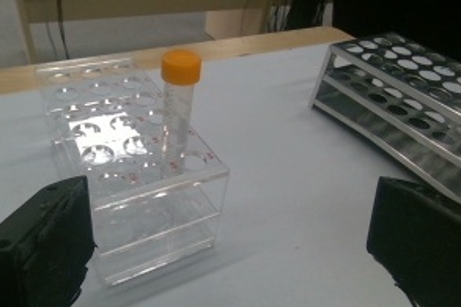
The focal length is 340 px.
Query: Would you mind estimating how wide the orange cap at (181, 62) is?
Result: around 1.9 cm
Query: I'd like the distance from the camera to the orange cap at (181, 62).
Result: around 17.4 cm
